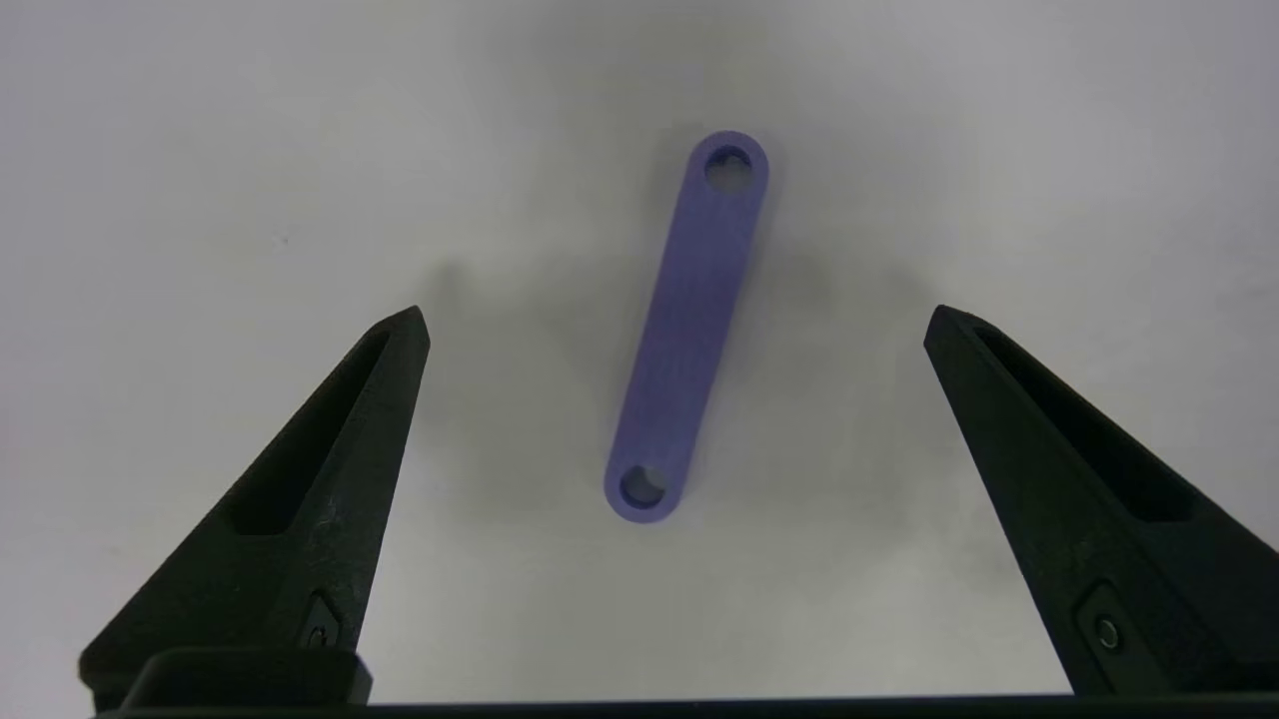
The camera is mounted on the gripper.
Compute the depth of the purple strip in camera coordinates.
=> ~139 mm
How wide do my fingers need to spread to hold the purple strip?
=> ~18 mm
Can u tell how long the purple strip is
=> ~88 mm
